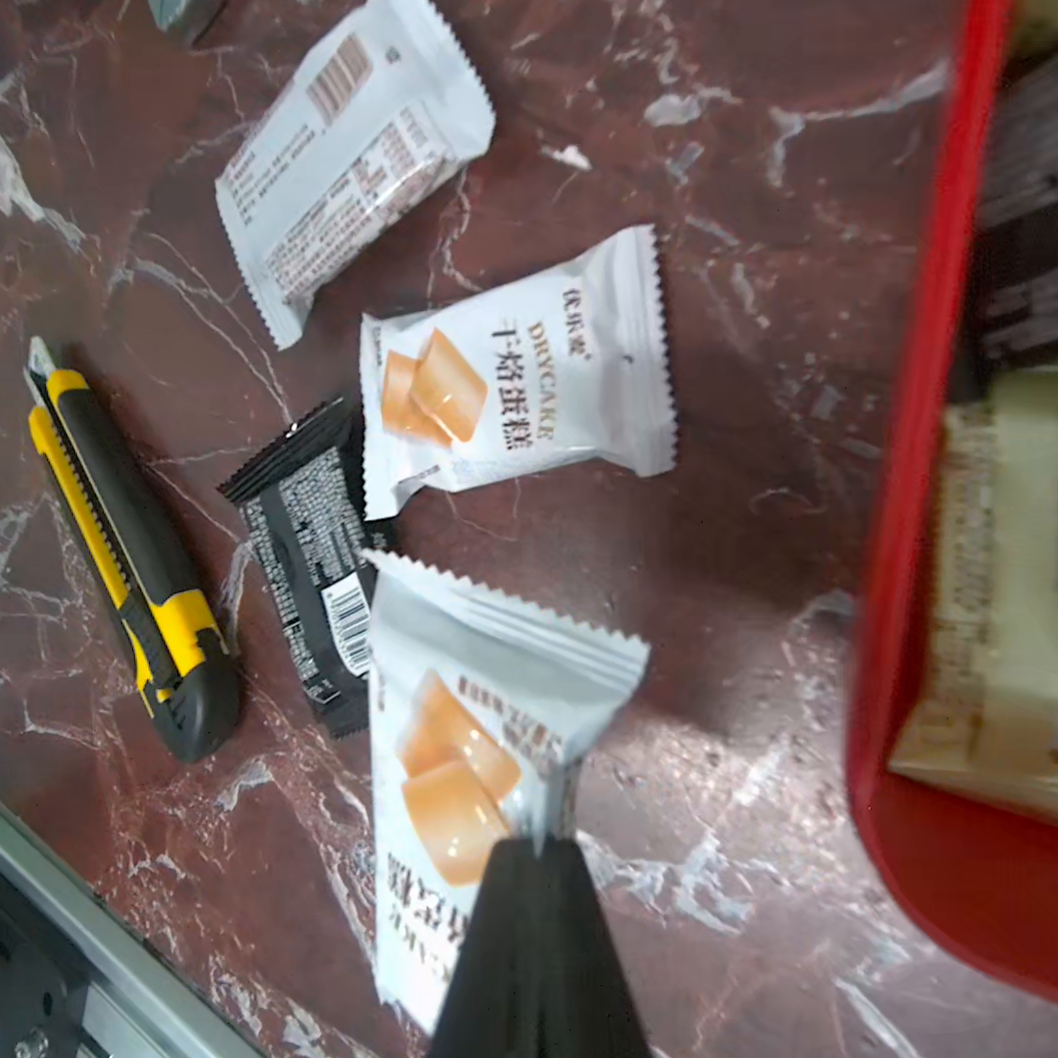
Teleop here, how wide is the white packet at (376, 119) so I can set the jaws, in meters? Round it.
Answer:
0.05
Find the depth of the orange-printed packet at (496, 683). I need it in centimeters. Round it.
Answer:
10
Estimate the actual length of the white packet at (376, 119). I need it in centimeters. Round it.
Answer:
9
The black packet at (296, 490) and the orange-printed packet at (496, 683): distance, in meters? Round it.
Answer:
0.12
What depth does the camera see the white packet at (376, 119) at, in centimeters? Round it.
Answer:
18
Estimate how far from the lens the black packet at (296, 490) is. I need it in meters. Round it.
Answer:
0.20
